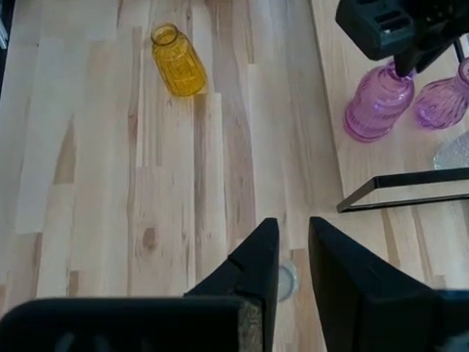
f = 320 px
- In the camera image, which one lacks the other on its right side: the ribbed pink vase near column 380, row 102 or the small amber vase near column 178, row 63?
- the ribbed pink vase
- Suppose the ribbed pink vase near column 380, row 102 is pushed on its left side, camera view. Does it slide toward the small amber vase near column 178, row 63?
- no
